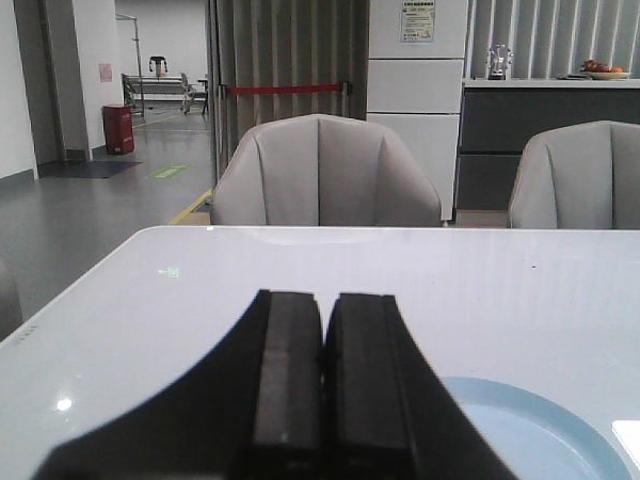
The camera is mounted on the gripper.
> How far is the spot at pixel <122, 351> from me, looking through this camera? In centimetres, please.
53.1
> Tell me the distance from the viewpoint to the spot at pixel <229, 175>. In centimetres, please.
108.9
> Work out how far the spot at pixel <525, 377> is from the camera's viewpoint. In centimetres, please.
48.5
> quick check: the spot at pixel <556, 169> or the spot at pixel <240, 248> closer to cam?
spot at pixel <240, 248>
